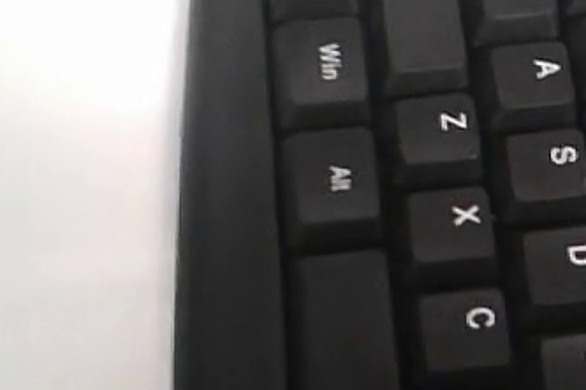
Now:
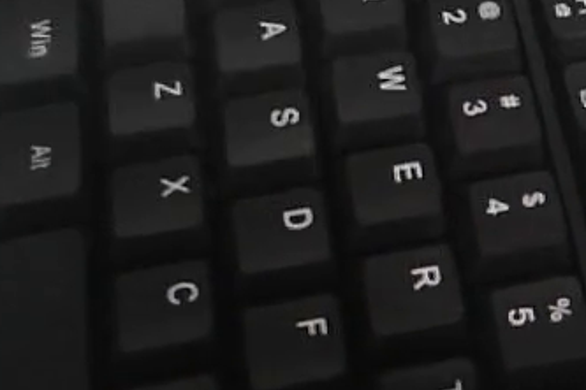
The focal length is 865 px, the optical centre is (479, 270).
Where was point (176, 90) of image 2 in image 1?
[462, 122]
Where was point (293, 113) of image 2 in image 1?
[571, 152]
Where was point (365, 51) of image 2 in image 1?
out of view
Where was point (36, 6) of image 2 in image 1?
[322, 29]
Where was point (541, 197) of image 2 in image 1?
out of view
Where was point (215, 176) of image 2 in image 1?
[498, 207]
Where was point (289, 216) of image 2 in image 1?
[573, 252]
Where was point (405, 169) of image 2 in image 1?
out of view
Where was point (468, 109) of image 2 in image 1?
out of view
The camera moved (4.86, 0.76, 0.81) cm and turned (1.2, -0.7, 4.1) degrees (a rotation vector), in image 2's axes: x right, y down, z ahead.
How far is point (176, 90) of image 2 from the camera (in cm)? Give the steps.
Same point in image 1: (462, 122)
Lens distortion: small
Without the rotation = (462, 122) rotated by (-1.2, 0.7, -4.1) degrees = (463, 142)
Disparity in x = 463 - 176 = 287 px
Pixels from centre = 463 - 479 = -16 px
Depth = (focal length * move right - pixels from centre * move ahead) / disparity = (865 * 4.86 - (-16) * 0.81) / 287 = (4203.9 - (-12.96)) / 287 = 4216.86 / 287 = 14.7 cm
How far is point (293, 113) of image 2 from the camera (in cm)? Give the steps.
Same point in image 1: (571, 152)
Lens distortion: small
Without the rotation = (571, 152) rotated by (-1.2, 0.7, -4.1) degrees = (573, 164)
Disparity in x = 573 - 293 = 280 px
Pixels from centre = 573 - 479 = 94 px
Depth = (focal length * move right - pixels from centre * move ahead) / disparity = (865 * 4.86 - 94 * 0.81) / 280 = (4203.9 - 76.14) / 280 = 4127.76 / 280 = 14.7 cm
